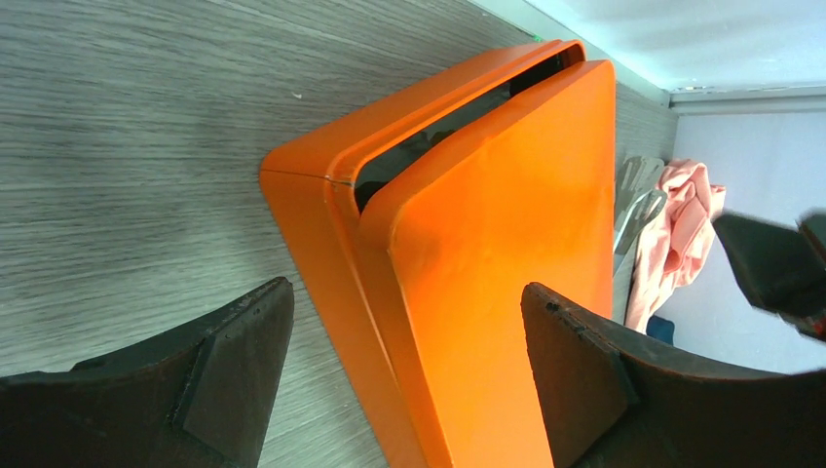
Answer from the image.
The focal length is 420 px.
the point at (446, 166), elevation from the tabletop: 7.6 cm
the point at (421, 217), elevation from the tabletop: 7.9 cm
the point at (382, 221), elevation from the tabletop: 7.5 cm
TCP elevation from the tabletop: 7.4 cm
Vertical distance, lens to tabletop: 17.4 cm
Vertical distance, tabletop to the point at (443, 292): 7.8 cm
